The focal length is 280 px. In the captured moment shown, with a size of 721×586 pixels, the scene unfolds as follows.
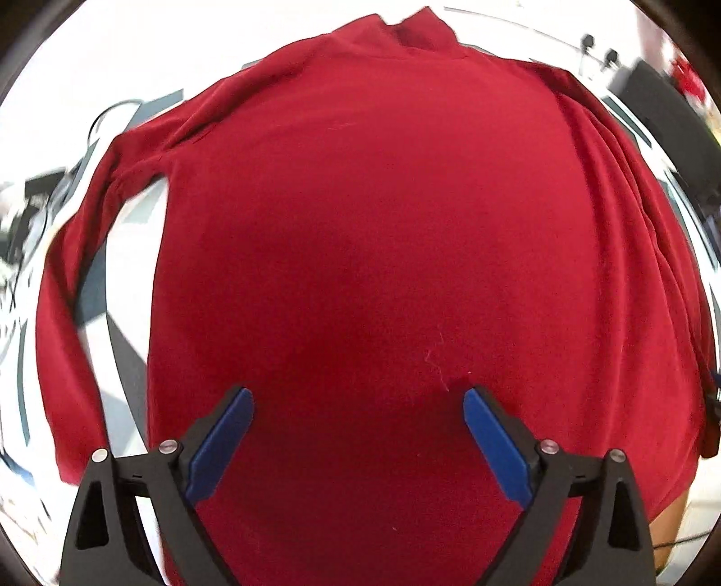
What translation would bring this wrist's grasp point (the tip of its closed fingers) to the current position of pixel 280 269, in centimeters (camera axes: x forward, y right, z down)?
(0.1, -3.8, -5.2)

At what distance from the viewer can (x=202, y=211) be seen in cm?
14.8

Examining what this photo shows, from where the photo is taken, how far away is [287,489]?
0.103m

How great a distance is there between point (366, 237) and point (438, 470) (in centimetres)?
11.2

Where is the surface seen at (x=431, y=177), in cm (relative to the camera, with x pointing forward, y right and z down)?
(13.7, 4.0, -7.0)

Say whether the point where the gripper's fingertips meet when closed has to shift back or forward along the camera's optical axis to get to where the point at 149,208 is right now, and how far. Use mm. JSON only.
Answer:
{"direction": "forward", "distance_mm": 32}

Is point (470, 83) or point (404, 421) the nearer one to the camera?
point (404, 421)

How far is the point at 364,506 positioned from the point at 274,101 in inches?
10.85

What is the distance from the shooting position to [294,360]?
11.9 cm

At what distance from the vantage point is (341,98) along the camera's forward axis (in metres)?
0.165

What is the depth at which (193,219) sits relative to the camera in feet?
0.483

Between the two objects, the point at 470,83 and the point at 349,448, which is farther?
the point at 470,83

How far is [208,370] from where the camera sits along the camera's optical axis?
4.74 inches

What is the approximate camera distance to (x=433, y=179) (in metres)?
0.137

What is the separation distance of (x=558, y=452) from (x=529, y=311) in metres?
0.074

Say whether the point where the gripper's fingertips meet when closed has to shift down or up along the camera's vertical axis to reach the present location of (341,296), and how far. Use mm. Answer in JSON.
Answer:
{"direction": "up", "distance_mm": 39}

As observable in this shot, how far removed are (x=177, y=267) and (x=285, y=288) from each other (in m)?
0.076

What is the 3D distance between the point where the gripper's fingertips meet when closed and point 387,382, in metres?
0.021

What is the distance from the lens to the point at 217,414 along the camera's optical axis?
0.083m

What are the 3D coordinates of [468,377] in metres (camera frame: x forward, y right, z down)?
(0.111, 0.048, 0.031)

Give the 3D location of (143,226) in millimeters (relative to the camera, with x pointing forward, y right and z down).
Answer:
(158, -164, -60)

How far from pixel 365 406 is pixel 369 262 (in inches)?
2.54

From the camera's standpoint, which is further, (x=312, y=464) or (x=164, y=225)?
(x=164, y=225)

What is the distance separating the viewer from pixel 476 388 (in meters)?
0.099

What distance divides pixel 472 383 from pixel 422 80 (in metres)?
0.229
